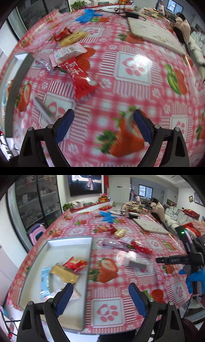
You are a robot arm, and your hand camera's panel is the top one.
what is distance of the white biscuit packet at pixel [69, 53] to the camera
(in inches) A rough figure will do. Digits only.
6
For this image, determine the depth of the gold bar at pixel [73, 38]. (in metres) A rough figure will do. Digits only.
0.18
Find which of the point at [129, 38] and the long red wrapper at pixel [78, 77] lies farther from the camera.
point at [129, 38]
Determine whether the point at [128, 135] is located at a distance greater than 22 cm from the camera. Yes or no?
No
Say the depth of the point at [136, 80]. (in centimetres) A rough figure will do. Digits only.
14
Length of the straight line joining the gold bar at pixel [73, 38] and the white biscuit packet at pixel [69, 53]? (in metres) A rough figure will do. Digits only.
0.07
